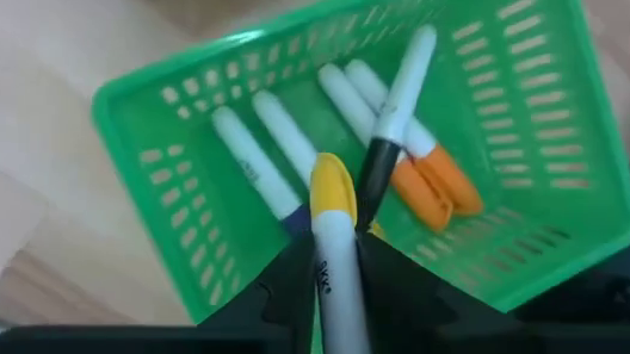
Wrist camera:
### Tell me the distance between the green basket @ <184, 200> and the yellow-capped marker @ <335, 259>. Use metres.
0.067m

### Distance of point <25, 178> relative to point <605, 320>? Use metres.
0.253m

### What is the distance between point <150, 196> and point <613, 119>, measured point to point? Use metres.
0.153m

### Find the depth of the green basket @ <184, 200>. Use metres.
0.136m

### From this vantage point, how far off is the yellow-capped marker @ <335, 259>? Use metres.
0.094m

